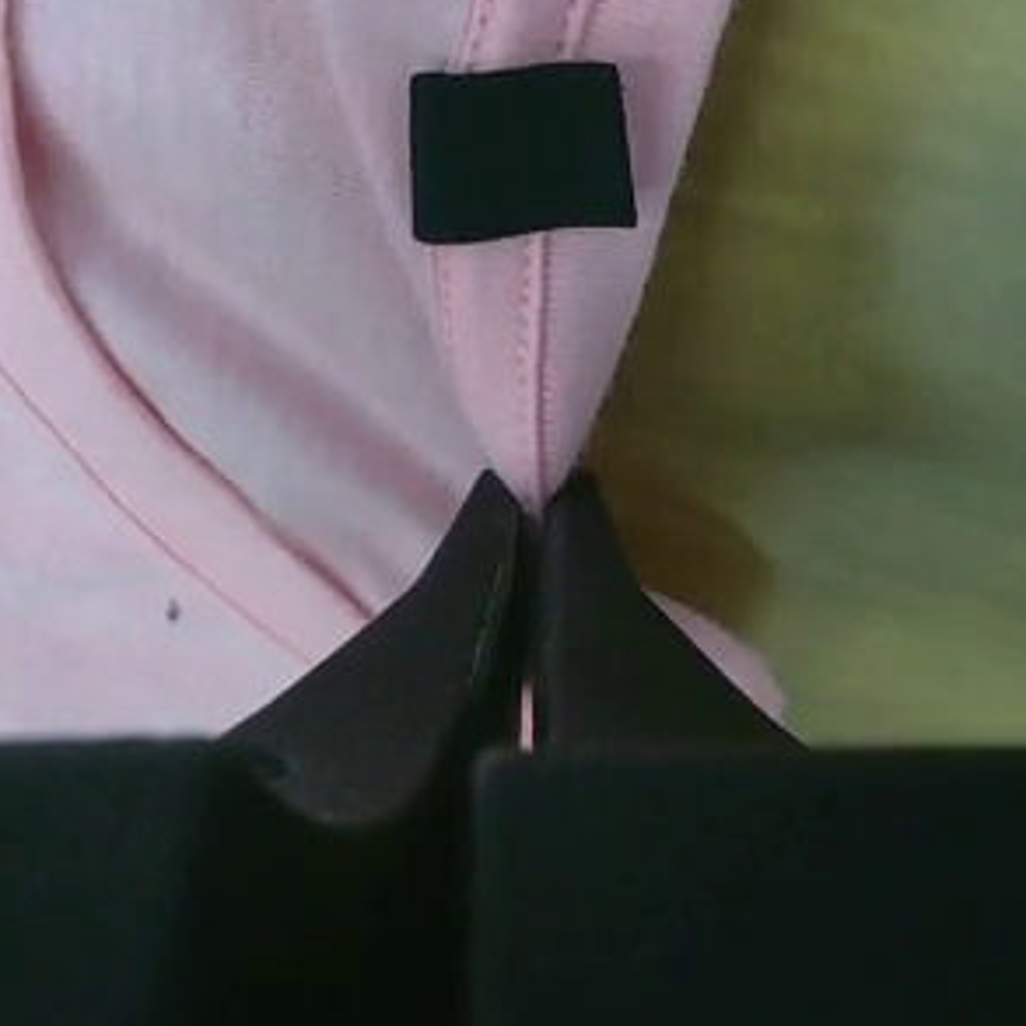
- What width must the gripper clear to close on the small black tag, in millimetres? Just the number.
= 20
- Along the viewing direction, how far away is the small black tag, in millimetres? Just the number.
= 128
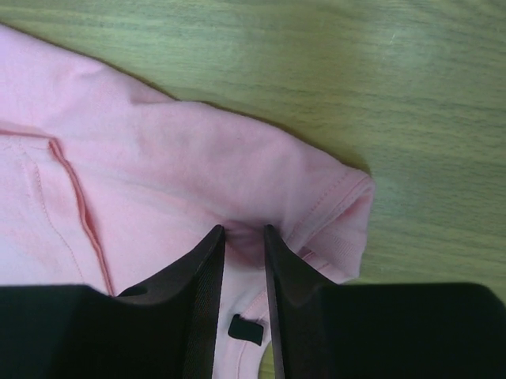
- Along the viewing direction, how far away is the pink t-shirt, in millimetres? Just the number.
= 151
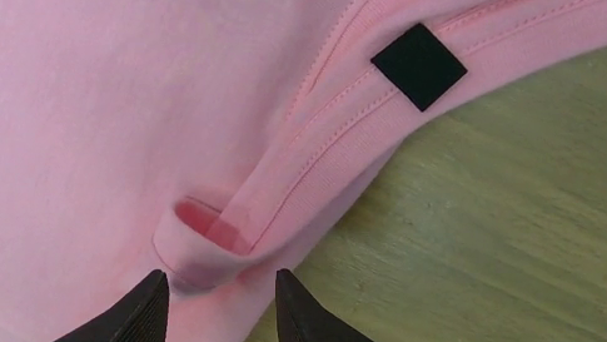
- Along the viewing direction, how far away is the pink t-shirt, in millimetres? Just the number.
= 170
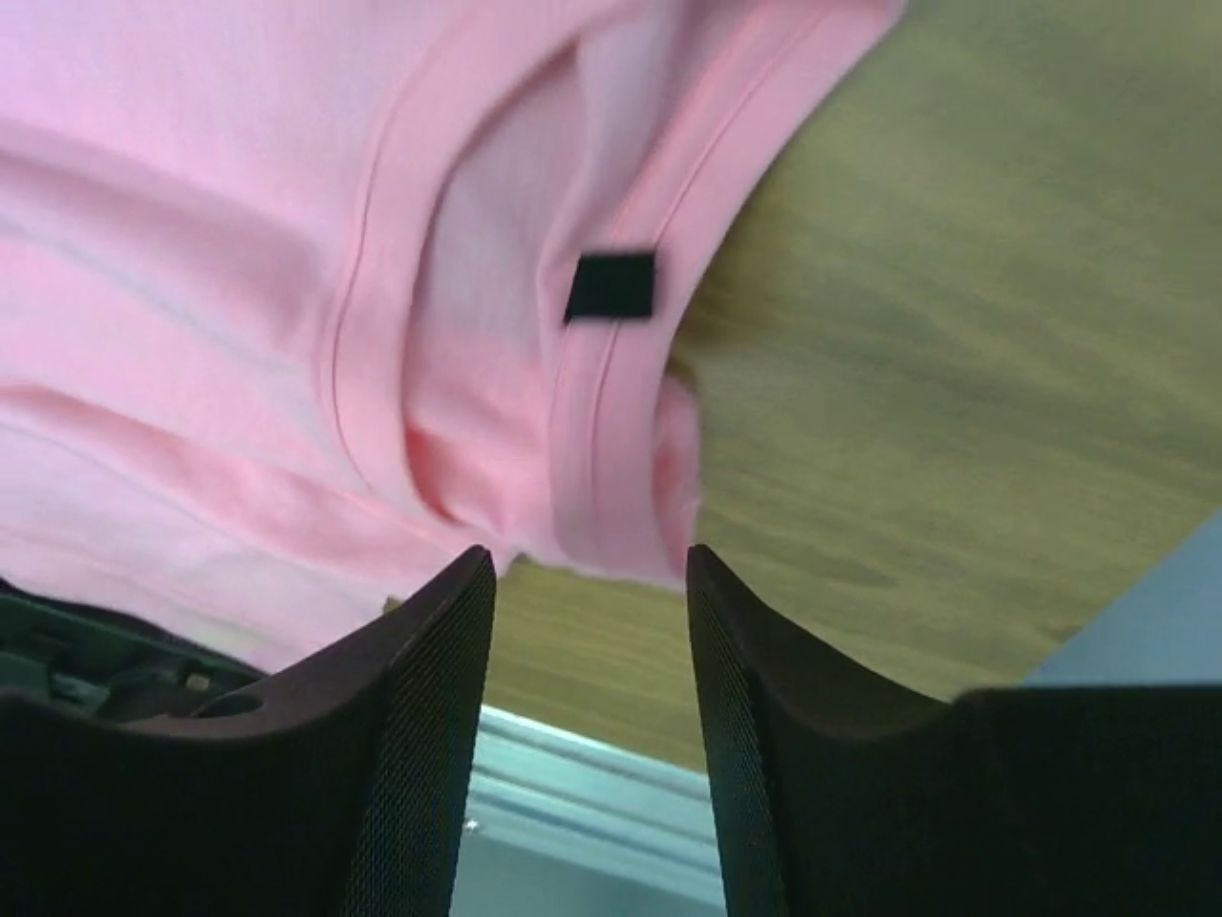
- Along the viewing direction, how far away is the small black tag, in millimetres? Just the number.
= 171
